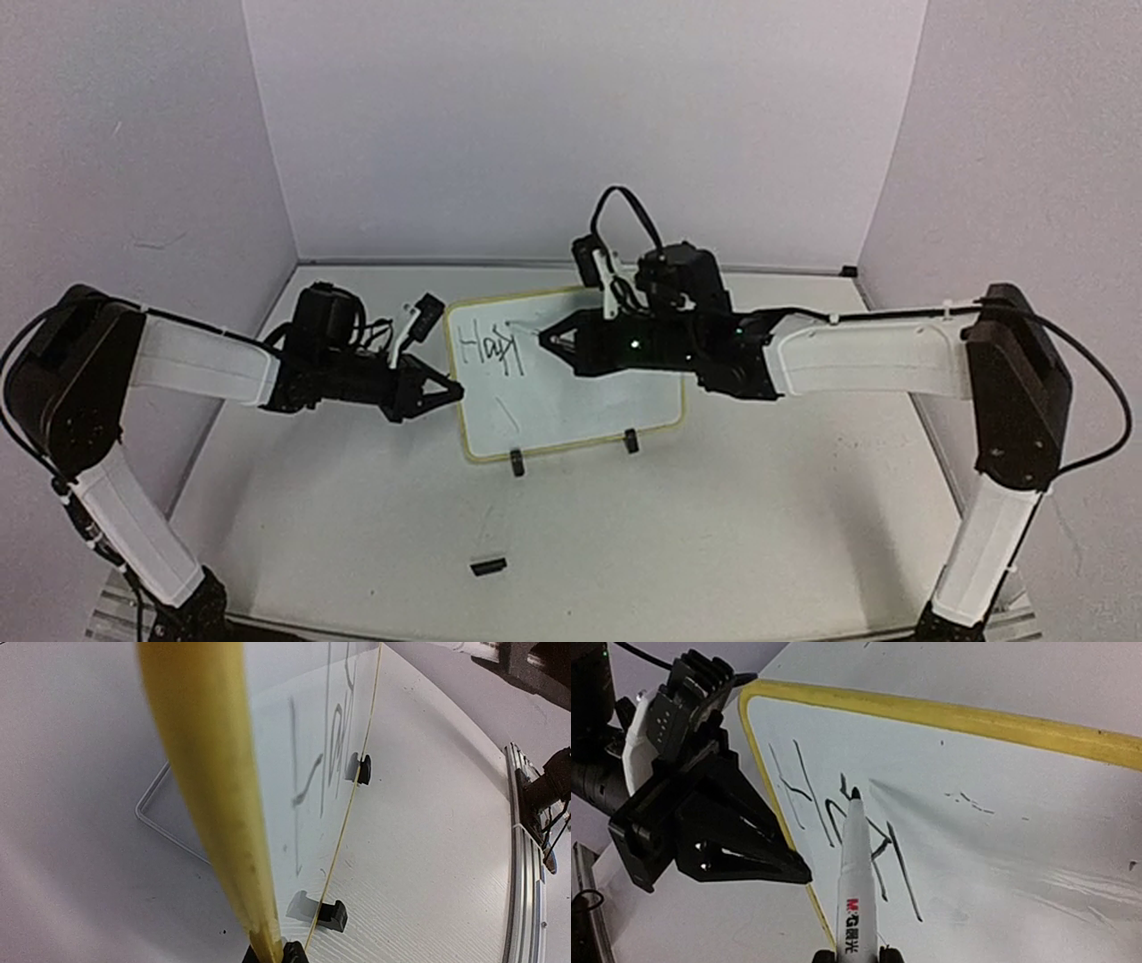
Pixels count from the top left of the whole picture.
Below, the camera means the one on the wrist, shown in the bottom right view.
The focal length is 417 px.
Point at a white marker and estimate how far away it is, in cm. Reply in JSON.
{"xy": [854, 875], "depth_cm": 11.3}
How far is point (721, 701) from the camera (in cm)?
19.6
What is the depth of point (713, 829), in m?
0.211
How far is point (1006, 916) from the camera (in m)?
0.133
